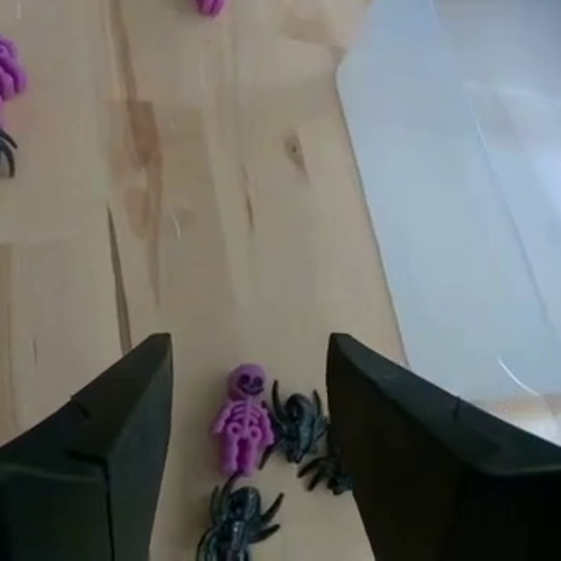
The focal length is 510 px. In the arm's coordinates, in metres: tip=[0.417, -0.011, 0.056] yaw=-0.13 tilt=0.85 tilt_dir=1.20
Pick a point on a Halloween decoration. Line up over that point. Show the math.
Halloween decoration: pixel (243, 418)
Spot straight below the gripper: (191, 421)
Gap right in the image ≈ 0.015 m
Gap up in the image ≈ 0.000 m
Image right, in the arm's axes = (cos(yaw), sin(yaw)) = (cos(-0.13), sin(-0.13)) = (0.992, -0.130)
Image up, in the arm's axes = (-sin(yaw), cos(yaw)) = (0.130, 0.992)
Move = gap right × image right + gap up × image up = 0.015 × (0.992, -0.130) + 0.000 × (0.130, 0.992) = (0.015, -0.002) m
Target = tip + move = (0.417, -0.011) + (0.015, -0.002) = (0.432, -0.013) m
Distance to move = √(0.015² + (-0.002)²) = 0.015 m
Already lined up (within 0.02 m)? 0.015 < 0.02, so yes
